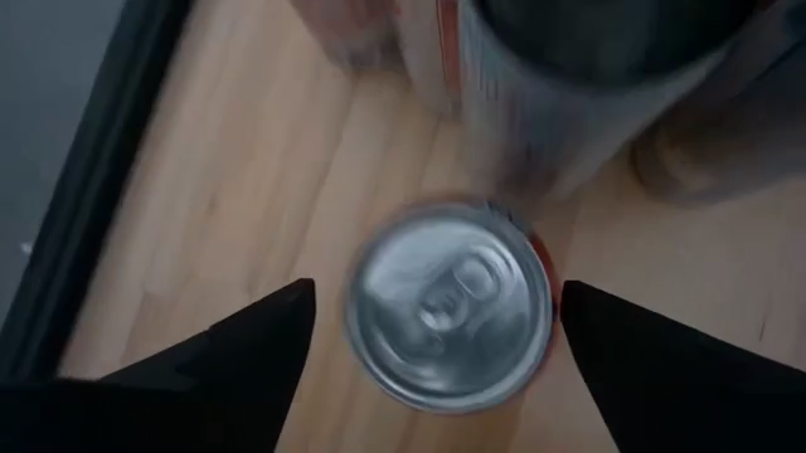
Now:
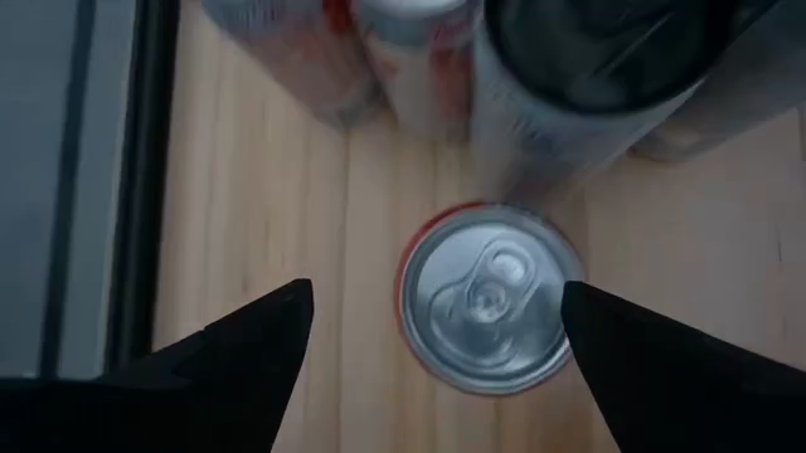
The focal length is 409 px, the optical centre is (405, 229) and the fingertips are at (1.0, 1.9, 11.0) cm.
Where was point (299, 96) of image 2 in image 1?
[313, 26]
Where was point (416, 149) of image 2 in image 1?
[419, 116]
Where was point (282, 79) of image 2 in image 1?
[300, 5]
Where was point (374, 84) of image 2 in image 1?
[390, 28]
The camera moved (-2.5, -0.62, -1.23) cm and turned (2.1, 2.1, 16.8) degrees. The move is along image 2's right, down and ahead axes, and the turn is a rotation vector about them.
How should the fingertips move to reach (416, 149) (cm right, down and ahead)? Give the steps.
Same point in image 1: (419, 116)
Lens distortion: small
Without the rotation = (419, 116) rotated by (-2.1, -2.1, -16.8) degrees = (373, 135)
Disparity in x = 373 − 416 = -43 px
Pixels from centre = 373 − 405 = -32 px
Depth = (focal length × move right − pixels from centre × move ahead) / disparity = (409 × (-2.5) − (-32) × (-1.23)) / (-43) = (-1022.5 − 39.36) / (-43) = -1061.86 / (-43) = 24.7 cm
Right of the camera = (x − centre x) × depth / focal length = (416 − 405) × 24.7 / 409 = 0.7 cm
Down from the camera = (y − centre y) × depth / focal length = (149 − 229) × 24.7 / 409 = -4.8 cm
Offset = (right, down, depth) − fingertips = (0.7, -4.8, 24.7) − (1.0, 1.9, 11.0) = (-0.3, -6.7, 13.7) cm
Would closing now pinch that exact spot? no
